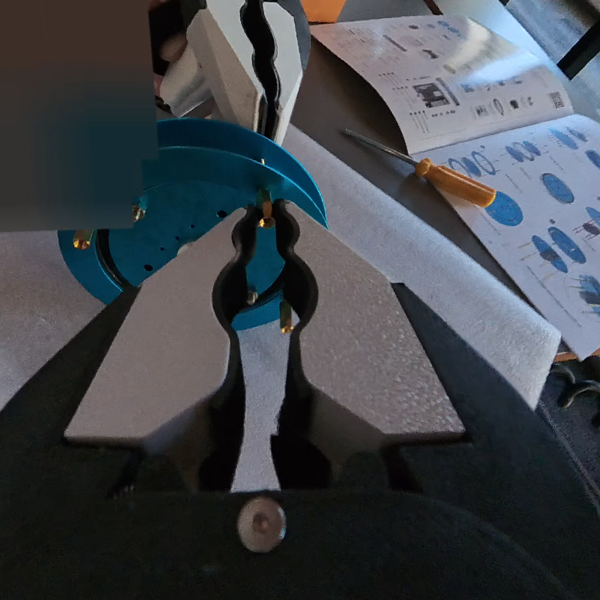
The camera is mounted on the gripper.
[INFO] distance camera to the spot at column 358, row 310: 4 inches.
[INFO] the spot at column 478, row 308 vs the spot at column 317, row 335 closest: The spot at column 317, row 335.
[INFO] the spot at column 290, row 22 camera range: 8 inches.
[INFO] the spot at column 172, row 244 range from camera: 7 inches.
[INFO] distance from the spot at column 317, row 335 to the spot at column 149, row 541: 2 inches.
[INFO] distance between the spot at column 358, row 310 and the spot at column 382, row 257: 8 inches.
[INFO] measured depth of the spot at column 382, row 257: 12 inches.
